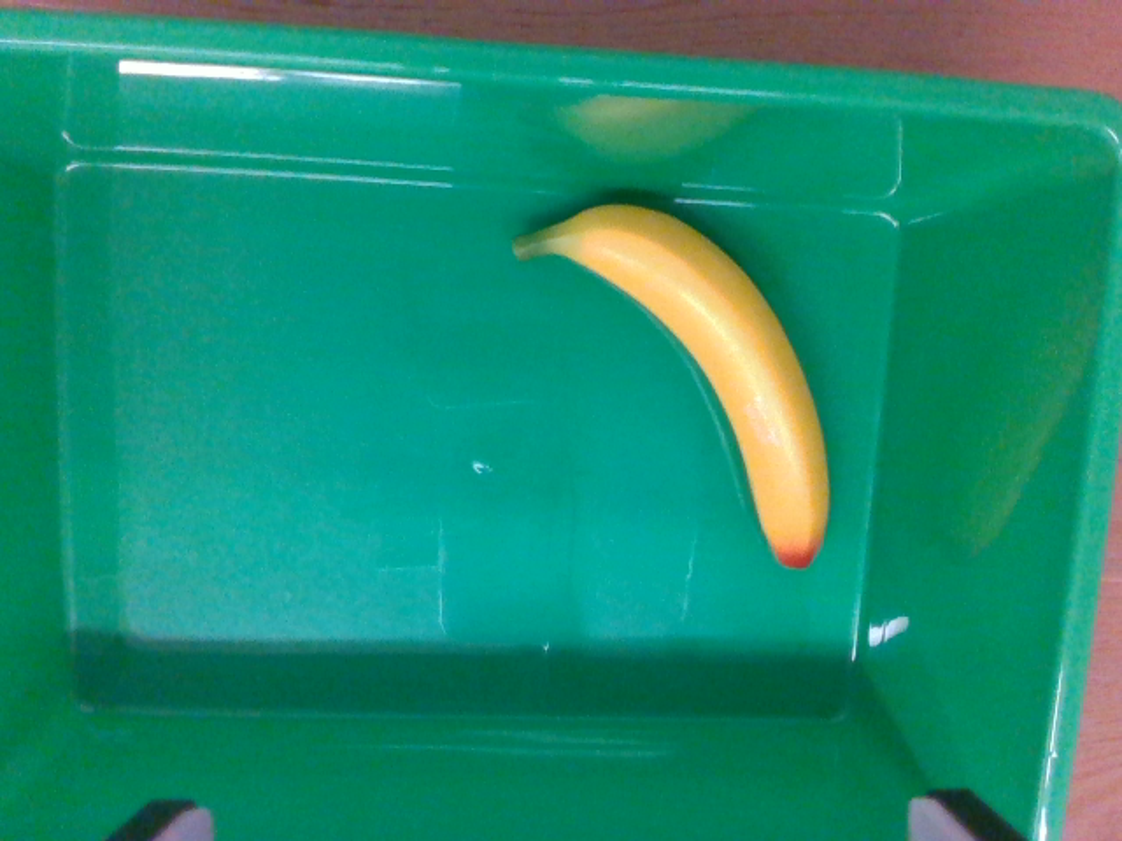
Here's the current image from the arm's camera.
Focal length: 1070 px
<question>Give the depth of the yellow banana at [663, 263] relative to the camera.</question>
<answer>Looks like 415 millimeters.</answer>
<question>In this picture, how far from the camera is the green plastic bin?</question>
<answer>457 millimeters from the camera.</answer>
